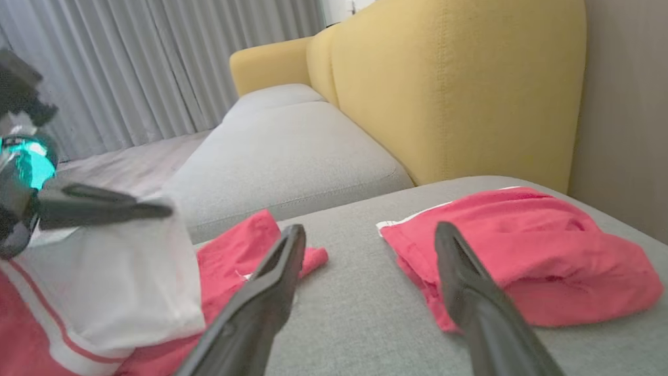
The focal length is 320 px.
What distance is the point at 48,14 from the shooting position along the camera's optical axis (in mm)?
3005

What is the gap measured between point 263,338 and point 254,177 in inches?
24.07

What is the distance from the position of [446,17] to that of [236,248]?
0.45 m

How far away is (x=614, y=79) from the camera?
1.649 ft

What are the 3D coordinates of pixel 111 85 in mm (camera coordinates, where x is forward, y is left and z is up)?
(3266, 2080, 963)

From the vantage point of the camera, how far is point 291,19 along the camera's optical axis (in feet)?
10.72

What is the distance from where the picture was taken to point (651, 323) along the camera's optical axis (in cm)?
18.7

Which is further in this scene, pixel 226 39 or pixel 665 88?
pixel 226 39

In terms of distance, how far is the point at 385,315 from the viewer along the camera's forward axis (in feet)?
0.78

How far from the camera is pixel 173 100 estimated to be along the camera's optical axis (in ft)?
11.11

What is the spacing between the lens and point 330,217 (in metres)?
0.42

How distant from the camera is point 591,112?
555 millimetres

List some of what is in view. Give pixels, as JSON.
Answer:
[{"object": "raised white cloth", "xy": [122, 286]}]

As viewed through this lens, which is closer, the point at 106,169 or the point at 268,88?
the point at 268,88

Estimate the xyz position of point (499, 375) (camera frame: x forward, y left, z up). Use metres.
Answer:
(0.057, -0.032, -0.036)

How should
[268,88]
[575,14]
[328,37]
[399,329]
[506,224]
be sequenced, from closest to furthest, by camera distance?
1. [399,329]
2. [506,224]
3. [575,14]
4. [328,37]
5. [268,88]

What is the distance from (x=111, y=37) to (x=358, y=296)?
3.79 meters

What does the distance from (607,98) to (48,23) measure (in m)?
4.08
